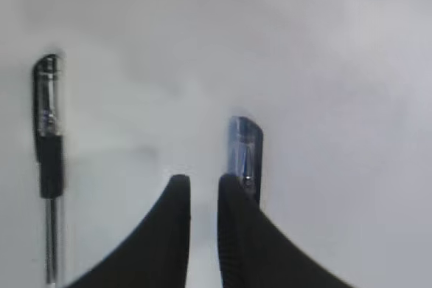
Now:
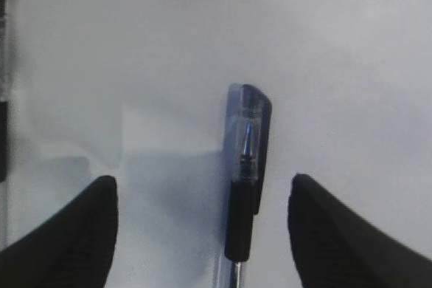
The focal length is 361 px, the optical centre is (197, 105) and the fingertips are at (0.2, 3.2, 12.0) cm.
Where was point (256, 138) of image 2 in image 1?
[251, 159]
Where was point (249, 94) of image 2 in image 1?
[244, 124]
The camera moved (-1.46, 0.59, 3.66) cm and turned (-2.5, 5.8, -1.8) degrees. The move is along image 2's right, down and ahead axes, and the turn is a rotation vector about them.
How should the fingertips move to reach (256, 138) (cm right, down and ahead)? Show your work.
In image 1: (251, 159)
Lens distortion: small
With the camera's turn undone = (251, 159) rotated by (2.5, -5.8, 1.8) degrees = (212, 144)
Parallax in x = 212 − 256 = -44 px
Pixels from centre = 212 − 197 = 15 px
Depth = (focal length × move right − pixels from centre × move ahead) ÷ parallax = (361 × (-1.46) − 15 × 3.66) ÷ (-44) = (-527.06 − 54.9) ÷ (-44) = -581.96 ÷ (-44) = 13.2 cm
Right of the camera = (x − centre x) × depth ÷ focal length = (256 − 197) × 13.2 ÷ 361 = 2.2 cm
Down from the camera = (y − centre y) × depth ÷ focal length = (138 − 105) × 13.2 ÷ 361 = 1.2 cm
Offset = (right, down, depth) − fingertips = (2.2, 1.2, 13.2) − (0.2, 3.2, 12.0) = (2.0, -2.0, 1.2) cm
Between the fingers? no
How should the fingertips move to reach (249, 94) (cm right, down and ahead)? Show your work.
In image 1: (244, 124)
Lens distortion: small
With the camera's turn undone = (244, 124) rotated by (2.5, -5.8, 1.8) degrees = (207, 109)
Parallax in x = 207 − 249 = -42 px
Pixels from centre = 207 − 197 = 10 px
Depth = (focal length × move right − pixels from centre × move ahead) ÷ parallax = (361 × (-1.46) − 10 × 3.66) ÷ (-42) = (-527.06 − 36.6) ÷ (-42) = -563.66 ÷ (-42) = 13.4 cm
Right of the camera = (x − centre x) × depth ÷ focal length = (249 − 197) × 13.4 ÷ 361 = 1.9 cm
Down from the camera = (y − centre y) × depth ÷ focal length = (94 − 105) × 13.4 ÷ 361 = -0.4 cm
Offset = (right, down, depth) − fingertips = (1.9, -0.4, 13.4) − (0.2, 3.2, 12.0) = (1.7, -3.6, 1.4) cm
Between the fingers? no
